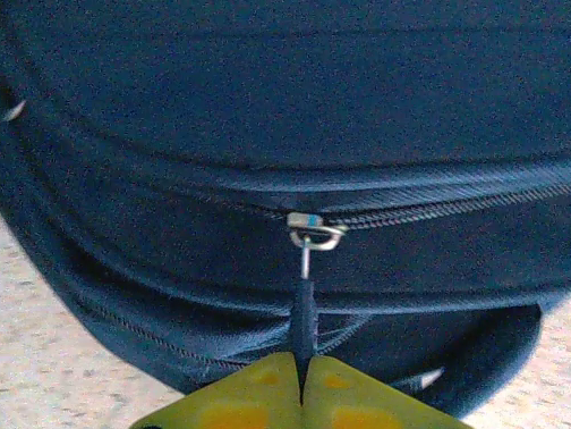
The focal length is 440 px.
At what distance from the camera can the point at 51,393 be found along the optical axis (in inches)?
7.41

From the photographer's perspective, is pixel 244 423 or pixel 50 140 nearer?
pixel 244 423

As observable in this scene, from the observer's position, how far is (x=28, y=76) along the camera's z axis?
17.3 cm

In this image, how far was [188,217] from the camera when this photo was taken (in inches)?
6.67

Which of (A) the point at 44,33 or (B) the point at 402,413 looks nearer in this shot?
(B) the point at 402,413

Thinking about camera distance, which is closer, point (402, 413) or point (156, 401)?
point (402, 413)

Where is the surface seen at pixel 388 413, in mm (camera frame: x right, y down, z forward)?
(16, 32, 69)

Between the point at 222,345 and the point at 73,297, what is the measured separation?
6.5 centimetres

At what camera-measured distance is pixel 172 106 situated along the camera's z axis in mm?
174

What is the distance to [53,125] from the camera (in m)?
0.170

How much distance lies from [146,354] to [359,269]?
0.306 feet

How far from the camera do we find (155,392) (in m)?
0.196

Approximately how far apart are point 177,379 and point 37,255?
7.6cm

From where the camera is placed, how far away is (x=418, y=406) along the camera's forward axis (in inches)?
2.68

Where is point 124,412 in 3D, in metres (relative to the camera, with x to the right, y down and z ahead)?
(-0.071, 0.087, 0.193)

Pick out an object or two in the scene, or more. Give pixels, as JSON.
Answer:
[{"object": "silver slider", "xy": [314, 230]}]

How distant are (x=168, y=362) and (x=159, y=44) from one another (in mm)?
129

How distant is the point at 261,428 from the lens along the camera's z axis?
7.0 cm
